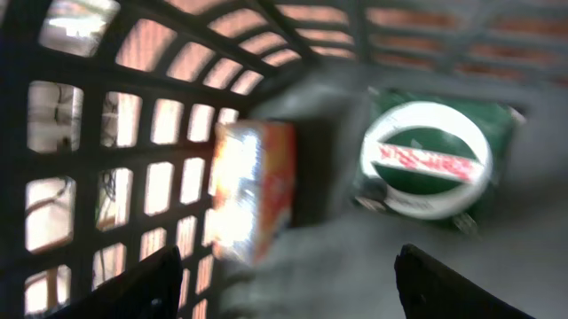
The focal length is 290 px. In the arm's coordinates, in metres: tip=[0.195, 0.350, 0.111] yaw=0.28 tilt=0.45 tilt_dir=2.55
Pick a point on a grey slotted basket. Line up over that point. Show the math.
Grey slotted basket: at (406, 44)
Spot straight below the gripper: (327, 199)
Gap right in the image ≈ 0.038 m
Gap up in the image ≈ 0.078 m
Image right, in the arm's axes = (cos(yaw), sin(yaw)) = (cos(0.28), sin(0.28)) = (0.961, 0.276)
Image up, in the arm's axes = (-sin(yaw), cos(yaw)) = (-0.276, 0.961)
Move = gap right × image right + gap up × image up = 0.038 × (0.961, 0.276) + 0.078 × (-0.276, 0.961) = (0.015, 0.085) m
New position = tip + move = (0.195, 0.350) + (0.015, 0.085) = (0.210, 0.435) m
Distance to move = √(0.015² + 0.085²) = 0.086 m
Lined up before the move (within 0.02 m)? 0.086 ≥ 0.02, so no
